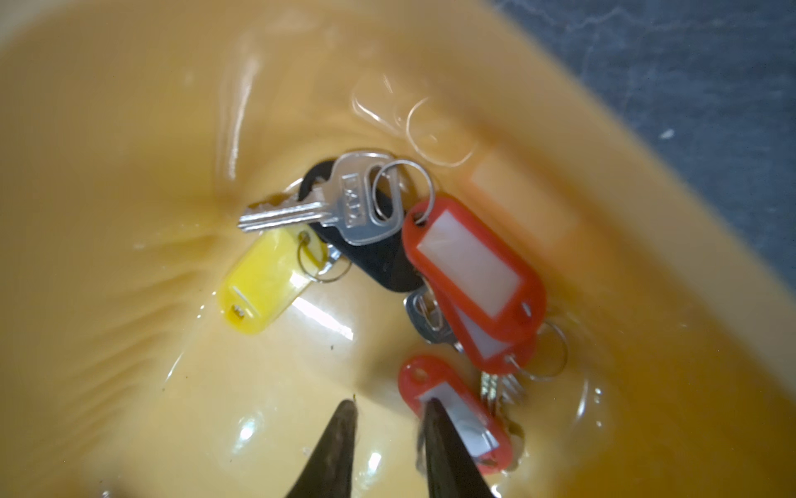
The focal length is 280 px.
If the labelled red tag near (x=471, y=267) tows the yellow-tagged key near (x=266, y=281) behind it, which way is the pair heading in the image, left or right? Right
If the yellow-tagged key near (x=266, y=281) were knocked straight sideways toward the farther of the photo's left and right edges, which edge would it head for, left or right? Right
